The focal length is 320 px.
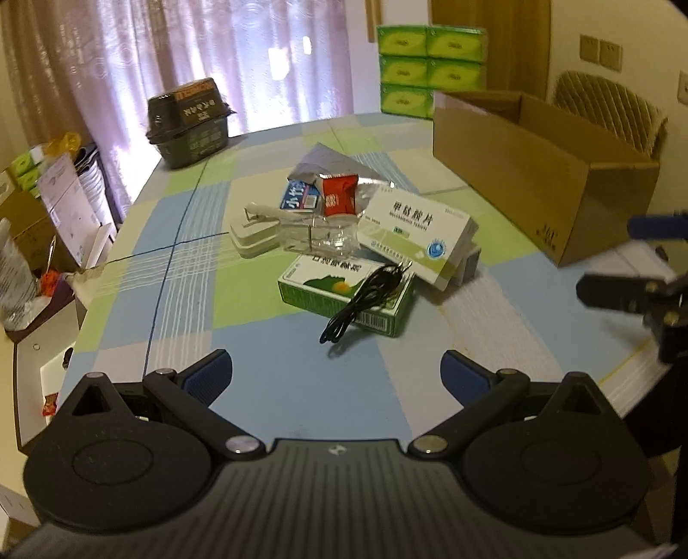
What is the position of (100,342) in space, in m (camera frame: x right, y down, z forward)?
(-0.270, 0.077, 0.285)

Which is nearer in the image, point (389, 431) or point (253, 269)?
point (389, 431)

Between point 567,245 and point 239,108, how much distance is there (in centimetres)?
158.7

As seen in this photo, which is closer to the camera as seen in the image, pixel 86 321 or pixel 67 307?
pixel 86 321

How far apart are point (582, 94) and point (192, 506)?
1152 millimetres

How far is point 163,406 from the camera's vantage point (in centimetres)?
7.3

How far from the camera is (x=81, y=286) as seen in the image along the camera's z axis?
2.531 feet

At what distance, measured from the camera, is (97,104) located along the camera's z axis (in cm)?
108.4

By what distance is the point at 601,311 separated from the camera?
0.849 feet

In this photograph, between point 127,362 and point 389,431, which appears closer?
point 389,431

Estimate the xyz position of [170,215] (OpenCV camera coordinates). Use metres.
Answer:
(-0.275, -0.098, 0.470)

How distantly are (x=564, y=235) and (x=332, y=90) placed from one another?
149.8 cm

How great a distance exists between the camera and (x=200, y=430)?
63 millimetres

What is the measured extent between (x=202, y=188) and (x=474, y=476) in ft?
1.925

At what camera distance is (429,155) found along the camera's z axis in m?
0.554

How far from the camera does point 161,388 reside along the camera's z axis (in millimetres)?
80

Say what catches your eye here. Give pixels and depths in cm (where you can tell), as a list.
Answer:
- black cable (366, 297)
- green box (344, 297): 26.9 cm
- red packet (340, 196): 38.1 cm
- checked tablecloth (267, 387): 24.5 cm
- white medicine box (417, 234): 29.5 cm

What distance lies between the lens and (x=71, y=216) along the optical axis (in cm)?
90.8
